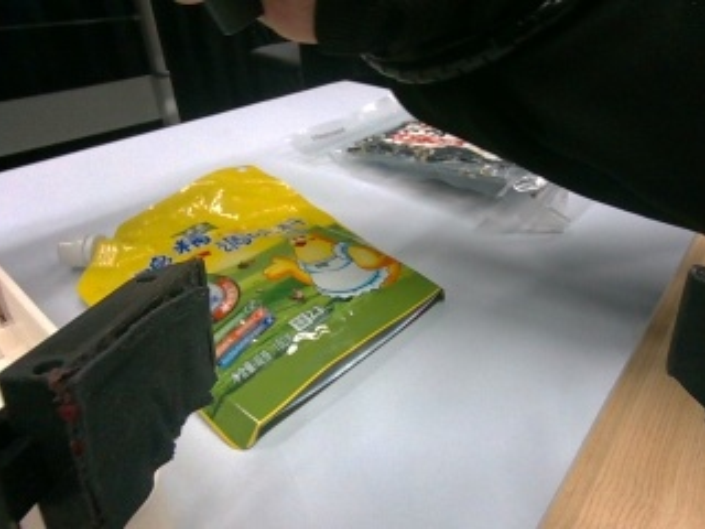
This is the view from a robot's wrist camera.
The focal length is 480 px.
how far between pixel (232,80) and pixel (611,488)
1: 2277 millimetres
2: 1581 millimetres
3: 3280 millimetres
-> 1
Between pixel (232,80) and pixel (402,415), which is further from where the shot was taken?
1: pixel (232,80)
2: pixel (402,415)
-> 1
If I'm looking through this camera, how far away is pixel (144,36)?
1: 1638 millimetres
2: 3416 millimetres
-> 1
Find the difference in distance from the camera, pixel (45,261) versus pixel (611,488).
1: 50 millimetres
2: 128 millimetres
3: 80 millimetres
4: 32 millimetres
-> 2
